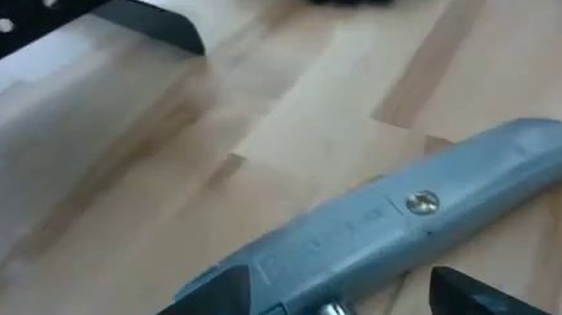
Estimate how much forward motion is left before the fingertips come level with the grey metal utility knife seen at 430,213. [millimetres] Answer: 22 millimetres
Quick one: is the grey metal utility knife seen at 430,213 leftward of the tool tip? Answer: No
